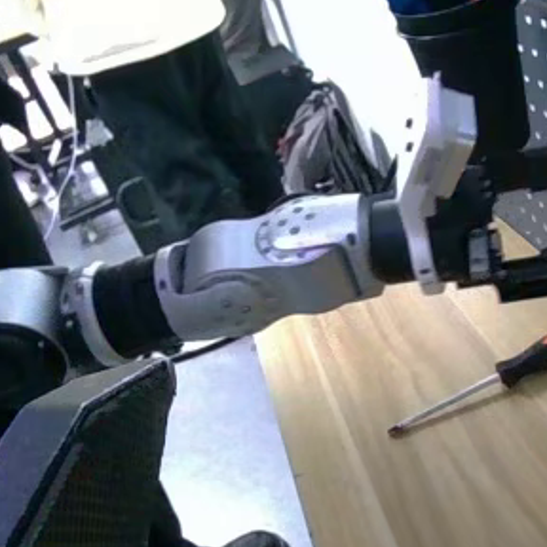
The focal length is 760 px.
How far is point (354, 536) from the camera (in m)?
0.494
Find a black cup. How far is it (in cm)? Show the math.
Pixel: (462, 42)
Opposite edges: (418, 64), (516, 55)
Size in pixels = √((516 - 418)² + (64 - 55)²) = 98 px
Physical size ≈ 6.1 cm
Distance = focal length · physical size / size in pixels = 760 · 6.1 / 98 = 47.3 cm
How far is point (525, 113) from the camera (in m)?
0.502
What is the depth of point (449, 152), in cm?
36.4
